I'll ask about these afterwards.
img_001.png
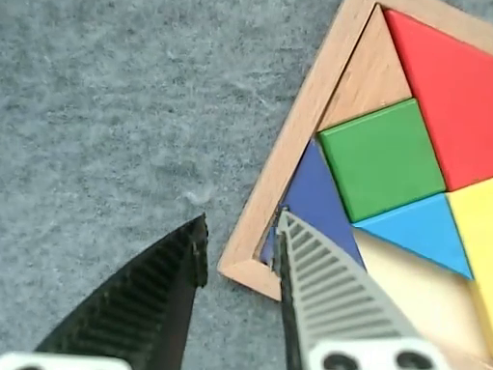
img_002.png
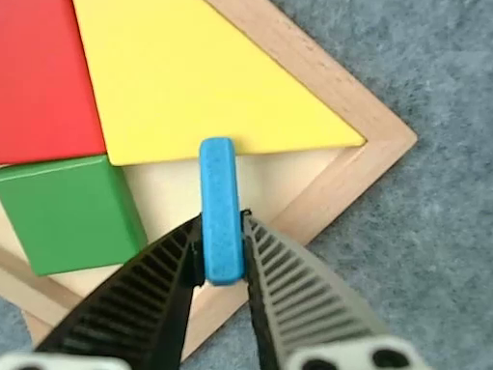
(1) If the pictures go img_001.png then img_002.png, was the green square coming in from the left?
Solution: no
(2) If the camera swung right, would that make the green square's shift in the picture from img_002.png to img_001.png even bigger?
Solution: no
